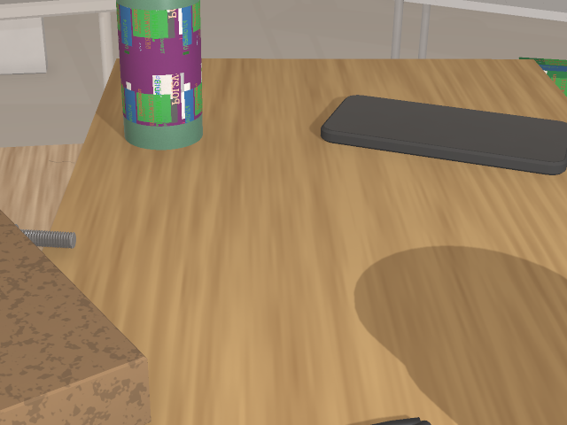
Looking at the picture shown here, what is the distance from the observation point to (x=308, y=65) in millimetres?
707

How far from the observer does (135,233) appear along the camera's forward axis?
0.467 m

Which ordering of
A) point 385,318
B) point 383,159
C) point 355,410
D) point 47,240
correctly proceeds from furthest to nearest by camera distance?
point 383,159
point 47,240
point 385,318
point 355,410

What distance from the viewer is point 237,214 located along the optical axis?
1.599ft

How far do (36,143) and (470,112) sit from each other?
189.0 centimetres

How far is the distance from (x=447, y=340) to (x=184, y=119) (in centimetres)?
23.4

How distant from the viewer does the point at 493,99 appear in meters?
0.646

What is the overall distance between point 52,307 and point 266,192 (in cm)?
18.2

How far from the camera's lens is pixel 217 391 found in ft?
1.171

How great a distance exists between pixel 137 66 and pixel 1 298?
0.711 feet

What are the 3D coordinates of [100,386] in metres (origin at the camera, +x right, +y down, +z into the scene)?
(-0.062, 0.059, 0.319)

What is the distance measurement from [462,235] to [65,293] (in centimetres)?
20.5

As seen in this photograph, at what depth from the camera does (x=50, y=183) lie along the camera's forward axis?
0.517 meters

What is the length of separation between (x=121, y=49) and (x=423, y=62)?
0.263 meters

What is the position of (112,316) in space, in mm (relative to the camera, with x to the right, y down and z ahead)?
(-73, 44, 401)

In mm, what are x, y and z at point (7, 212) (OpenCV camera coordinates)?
(-142, 0, 485)

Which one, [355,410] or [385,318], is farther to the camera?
[385,318]

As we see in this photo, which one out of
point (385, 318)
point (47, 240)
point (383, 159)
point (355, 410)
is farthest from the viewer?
point (383, 159)

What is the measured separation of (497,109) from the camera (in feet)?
2.066

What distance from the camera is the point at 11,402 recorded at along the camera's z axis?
0.994 ft

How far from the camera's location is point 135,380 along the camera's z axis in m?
0.327
